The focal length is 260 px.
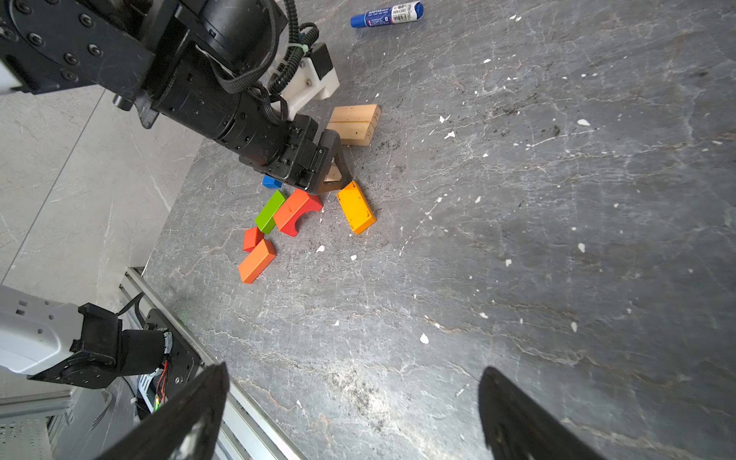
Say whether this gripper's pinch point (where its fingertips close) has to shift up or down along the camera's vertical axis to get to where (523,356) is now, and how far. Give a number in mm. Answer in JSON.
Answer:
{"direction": "down", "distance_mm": 40}

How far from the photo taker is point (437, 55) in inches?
12.89

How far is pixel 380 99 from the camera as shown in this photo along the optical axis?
1.172ft

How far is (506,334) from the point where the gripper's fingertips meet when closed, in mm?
170

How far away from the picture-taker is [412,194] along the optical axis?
0.288 metres

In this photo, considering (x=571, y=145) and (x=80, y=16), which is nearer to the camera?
(x=80, y=16)

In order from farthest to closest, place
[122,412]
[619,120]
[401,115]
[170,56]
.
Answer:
1. [122,412]
2. [401,115]
3. [619,120]
4. [170,56]

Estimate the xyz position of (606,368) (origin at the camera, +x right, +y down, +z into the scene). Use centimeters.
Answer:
(17.1, 8.7, 17.3)

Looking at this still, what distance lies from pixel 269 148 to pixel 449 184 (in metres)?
0.186

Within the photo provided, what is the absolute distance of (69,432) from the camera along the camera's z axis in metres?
0.534

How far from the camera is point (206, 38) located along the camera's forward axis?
177 millimetres

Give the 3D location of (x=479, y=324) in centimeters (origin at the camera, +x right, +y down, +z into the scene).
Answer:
(10.7, 7.5, 21.8)

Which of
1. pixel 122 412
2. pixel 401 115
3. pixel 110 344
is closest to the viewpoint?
pixel 401 115

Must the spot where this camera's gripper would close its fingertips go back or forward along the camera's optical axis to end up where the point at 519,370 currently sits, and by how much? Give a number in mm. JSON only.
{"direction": "forward", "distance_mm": 101}

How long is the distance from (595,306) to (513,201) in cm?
9.4

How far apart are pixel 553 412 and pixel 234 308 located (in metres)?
0.379

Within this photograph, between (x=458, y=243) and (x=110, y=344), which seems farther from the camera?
(x=110, y=344)

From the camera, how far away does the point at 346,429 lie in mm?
249

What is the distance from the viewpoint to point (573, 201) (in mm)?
209

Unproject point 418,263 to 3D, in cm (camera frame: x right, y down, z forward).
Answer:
(6.7, 3.2, 26.1)

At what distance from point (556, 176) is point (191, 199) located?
63.3 cm

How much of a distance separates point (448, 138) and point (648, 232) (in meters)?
0.175

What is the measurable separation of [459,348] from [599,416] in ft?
0.293

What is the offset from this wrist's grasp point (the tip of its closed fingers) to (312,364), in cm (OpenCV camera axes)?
(-4.3, 9.1, 19.5)

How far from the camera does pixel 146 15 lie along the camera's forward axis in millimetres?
168

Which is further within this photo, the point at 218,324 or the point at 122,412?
the point at 122,412

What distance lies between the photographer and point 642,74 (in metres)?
0.211
